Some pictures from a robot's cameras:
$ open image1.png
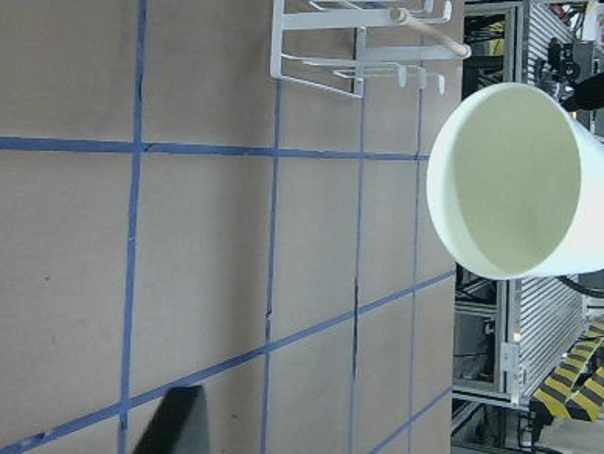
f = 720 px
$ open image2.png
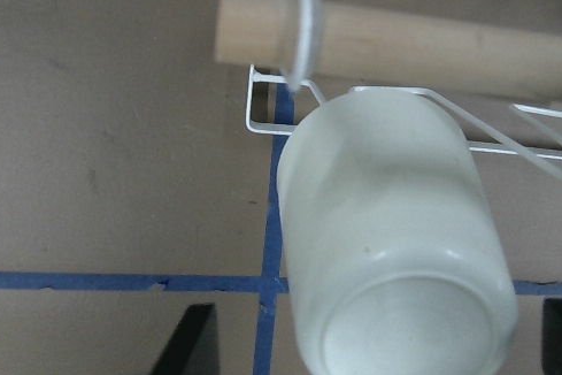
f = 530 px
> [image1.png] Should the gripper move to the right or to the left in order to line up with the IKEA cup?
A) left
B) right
B)
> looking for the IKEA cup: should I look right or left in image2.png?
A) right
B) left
A)
